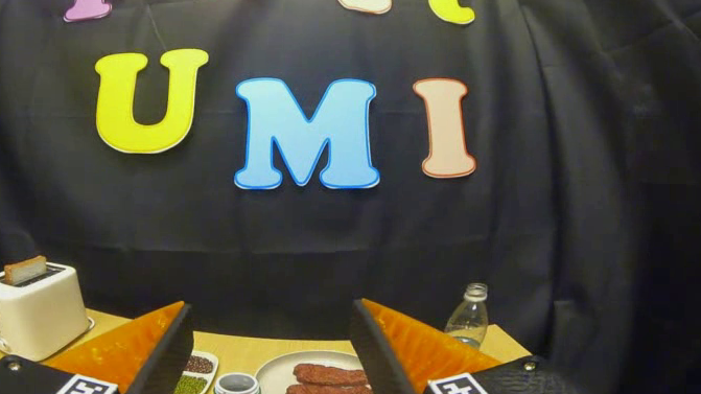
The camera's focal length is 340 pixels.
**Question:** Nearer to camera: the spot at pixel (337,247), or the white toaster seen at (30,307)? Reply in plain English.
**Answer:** I'd say the white toaster seen at (30,307).

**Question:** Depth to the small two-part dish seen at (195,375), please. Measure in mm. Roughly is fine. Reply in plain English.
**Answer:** Maybe 454 mm.

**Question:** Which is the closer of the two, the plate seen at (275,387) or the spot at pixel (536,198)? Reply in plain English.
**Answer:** That would be the plate seen at (275,387).

